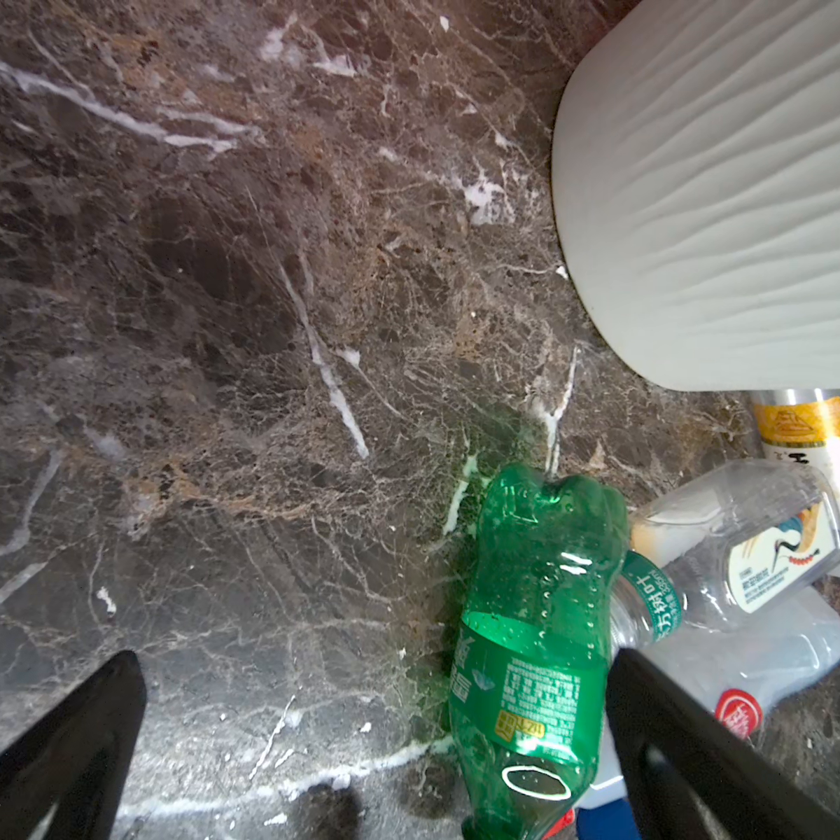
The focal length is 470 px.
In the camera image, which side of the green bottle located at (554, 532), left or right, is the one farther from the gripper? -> right
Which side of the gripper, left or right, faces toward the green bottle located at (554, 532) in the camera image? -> right
